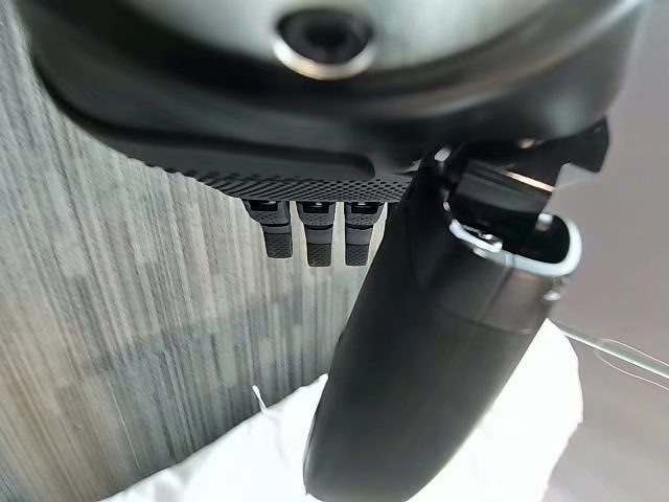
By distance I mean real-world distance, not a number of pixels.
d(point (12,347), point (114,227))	24 cm
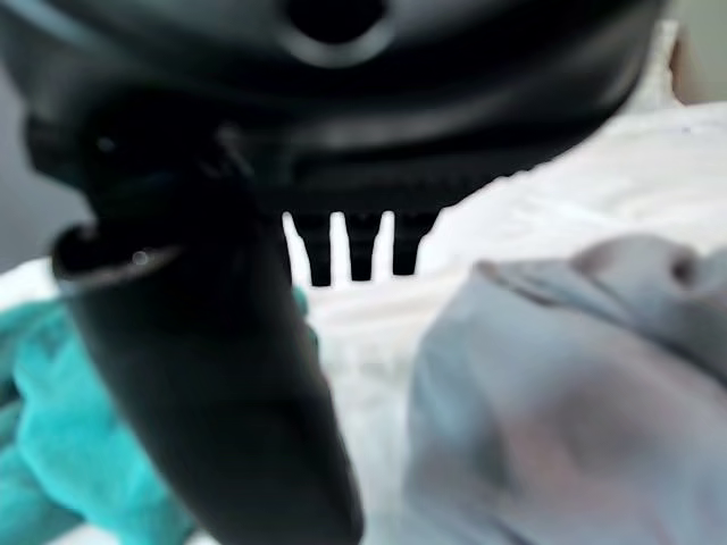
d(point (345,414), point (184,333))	13 cm
